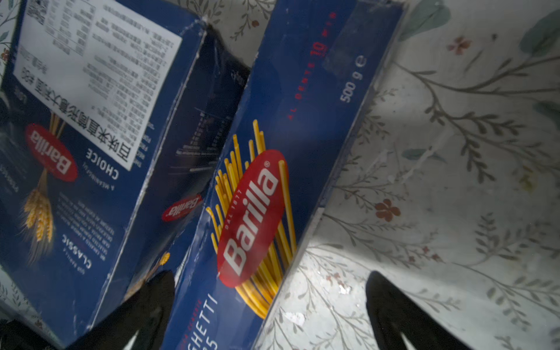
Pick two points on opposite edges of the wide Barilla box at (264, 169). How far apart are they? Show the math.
Physical size ≈ 7.0 cm
Endpoints: (221, 153), (328, 193)
Size in pixels = √((328 - 221)² + (193 - 153)²) = 114 px
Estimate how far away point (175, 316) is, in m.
0.139
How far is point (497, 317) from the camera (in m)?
0.114
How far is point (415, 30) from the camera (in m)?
0.123
